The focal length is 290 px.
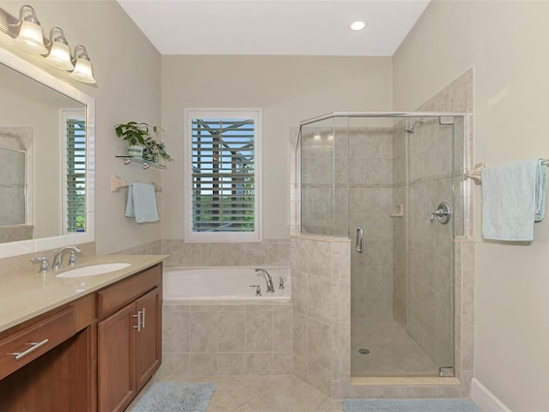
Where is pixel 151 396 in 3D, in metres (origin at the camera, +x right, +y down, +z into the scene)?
(-0.81, 1.27, 1.96)

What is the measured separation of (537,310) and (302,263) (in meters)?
1.33

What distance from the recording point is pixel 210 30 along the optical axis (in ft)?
9.01

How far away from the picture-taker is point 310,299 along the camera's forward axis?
2.07 meters

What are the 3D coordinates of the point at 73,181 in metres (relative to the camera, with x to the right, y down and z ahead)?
(-1.32, -0.16, 1.96)

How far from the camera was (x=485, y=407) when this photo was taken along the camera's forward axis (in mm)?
1701

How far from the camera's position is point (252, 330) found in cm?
218

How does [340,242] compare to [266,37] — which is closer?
[340,242]

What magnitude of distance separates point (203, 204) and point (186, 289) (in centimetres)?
92

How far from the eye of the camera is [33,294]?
1253 mm

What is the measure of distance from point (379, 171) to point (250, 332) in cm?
164

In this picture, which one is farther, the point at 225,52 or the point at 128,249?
the point at 225,52

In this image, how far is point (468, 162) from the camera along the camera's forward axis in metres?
1.85

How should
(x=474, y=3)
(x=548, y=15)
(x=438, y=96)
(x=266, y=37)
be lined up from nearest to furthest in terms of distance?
1. (x=548, y=15)
2. (x=474, y=3)
3. (x=438, y=96)
4. (x=266, y=37)

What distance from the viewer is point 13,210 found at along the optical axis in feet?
5.07

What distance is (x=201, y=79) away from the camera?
3.23m

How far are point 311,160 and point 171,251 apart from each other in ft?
6.27

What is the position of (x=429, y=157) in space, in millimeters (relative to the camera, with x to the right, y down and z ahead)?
(1176, -367, 2144)

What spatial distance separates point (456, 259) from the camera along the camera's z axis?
6.16ft

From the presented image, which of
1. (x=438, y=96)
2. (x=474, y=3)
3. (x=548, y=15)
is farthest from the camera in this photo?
(x=438, y=96)

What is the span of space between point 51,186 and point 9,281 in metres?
0.60

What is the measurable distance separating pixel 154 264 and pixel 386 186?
1.86 meters

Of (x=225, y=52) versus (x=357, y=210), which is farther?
(x=225, y=52)
